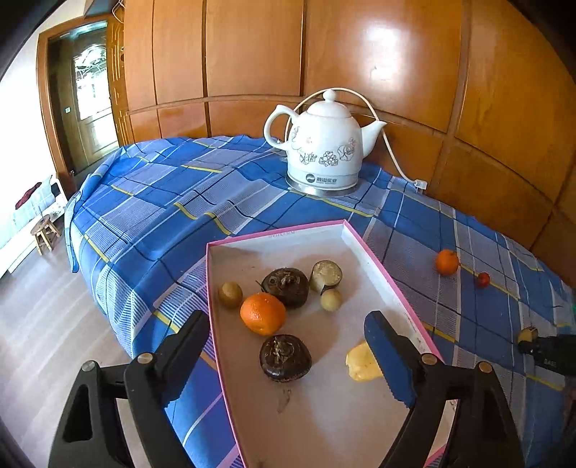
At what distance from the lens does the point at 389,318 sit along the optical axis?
8.61 inches

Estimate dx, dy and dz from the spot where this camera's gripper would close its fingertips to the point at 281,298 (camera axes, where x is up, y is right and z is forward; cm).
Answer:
(-1.2, -0.5, 8.5)

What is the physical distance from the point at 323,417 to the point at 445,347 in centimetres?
16.3

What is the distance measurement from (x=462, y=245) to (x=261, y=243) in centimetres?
37.1

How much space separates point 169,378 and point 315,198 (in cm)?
37.1

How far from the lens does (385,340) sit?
8.6cm

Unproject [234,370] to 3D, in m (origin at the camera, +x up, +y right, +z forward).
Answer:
(-0.109, -0.047, 0.178)

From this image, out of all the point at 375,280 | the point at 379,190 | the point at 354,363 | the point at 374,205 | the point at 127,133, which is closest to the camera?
the point at 354,363

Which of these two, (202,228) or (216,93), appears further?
(216,93)

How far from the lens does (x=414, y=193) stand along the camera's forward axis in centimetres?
44.8

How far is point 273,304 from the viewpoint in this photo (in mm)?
192

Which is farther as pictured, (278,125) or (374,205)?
(278,125)

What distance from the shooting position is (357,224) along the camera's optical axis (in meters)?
0.340

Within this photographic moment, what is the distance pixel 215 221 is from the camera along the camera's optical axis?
1.051 feet

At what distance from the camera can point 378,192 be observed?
43.7 centimetres

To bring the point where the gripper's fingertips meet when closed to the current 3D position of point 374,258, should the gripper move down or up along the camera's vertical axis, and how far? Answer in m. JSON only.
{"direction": "up", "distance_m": 0.026}

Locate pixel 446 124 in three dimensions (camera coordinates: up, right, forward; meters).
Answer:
(0.289, 0.364, 0.342)

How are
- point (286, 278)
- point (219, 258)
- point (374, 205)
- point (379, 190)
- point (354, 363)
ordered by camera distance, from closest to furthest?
point (354, 363), point (286, 278), point (219, 258), point (374, 205), point (379, 190)

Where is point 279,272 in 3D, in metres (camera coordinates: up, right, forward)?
(-0.022, -0.008, 0.232)

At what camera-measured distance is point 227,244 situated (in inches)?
10.48

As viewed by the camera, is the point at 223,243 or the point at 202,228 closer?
the point at 223,243

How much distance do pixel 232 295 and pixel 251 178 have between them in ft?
0.976

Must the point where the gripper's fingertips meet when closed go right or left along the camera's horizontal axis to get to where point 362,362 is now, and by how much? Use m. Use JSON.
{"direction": "right", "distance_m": 0.065}

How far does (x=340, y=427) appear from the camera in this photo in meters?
0.140

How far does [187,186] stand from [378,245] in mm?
396

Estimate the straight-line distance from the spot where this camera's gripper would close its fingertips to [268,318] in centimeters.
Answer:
6.4

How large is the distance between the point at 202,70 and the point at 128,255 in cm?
70.4
